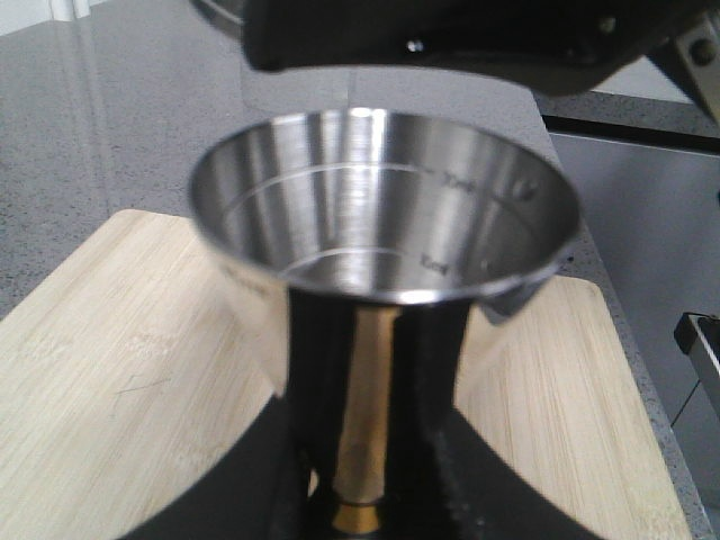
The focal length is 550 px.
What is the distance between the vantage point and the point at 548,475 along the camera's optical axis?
204mm

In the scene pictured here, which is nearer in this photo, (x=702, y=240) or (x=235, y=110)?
(x=235, y=110)

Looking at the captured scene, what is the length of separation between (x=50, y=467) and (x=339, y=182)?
0.468 ft

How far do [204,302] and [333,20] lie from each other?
7.97 inches

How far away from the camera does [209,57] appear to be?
653 mm

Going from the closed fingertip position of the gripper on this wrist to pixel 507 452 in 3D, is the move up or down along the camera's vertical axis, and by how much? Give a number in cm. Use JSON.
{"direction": "down", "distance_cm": 4.4}

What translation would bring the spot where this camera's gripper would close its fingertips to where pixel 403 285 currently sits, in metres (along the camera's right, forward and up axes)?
(0.012, 0.031, 0.023)

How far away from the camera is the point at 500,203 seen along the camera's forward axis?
0.126m

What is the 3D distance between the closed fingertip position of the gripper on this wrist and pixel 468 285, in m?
0.042

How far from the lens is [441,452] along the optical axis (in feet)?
0.264

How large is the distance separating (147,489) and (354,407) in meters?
0.143

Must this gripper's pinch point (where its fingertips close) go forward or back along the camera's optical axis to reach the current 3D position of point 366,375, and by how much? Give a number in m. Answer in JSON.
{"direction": "back", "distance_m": 0.045}

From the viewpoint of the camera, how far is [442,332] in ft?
0.228

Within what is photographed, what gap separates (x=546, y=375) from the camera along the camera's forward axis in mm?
247

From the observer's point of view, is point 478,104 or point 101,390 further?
point 478,104

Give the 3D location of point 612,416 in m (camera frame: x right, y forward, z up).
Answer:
(0.104, 0.230, -0.070)

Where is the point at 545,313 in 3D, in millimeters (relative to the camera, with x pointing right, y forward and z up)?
(94, 284, -34)

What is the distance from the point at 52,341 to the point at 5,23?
0.580m

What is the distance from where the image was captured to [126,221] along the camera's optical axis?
0.316m

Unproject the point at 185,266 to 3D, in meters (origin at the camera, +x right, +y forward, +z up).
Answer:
(-0.091, 0.287, -0.010)

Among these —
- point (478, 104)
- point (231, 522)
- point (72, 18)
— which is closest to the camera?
point (231, 522)

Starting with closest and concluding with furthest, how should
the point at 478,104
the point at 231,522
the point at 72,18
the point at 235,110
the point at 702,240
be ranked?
the point at 231,522
the point at 235,110
the point at 478,104
the point at 72,18
the point at 702,240

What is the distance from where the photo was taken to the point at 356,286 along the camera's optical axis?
148 millimetres

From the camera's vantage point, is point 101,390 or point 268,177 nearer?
point 268,177

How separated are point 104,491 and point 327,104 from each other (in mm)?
449

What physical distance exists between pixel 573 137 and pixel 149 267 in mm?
628

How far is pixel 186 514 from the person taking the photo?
6.2cm
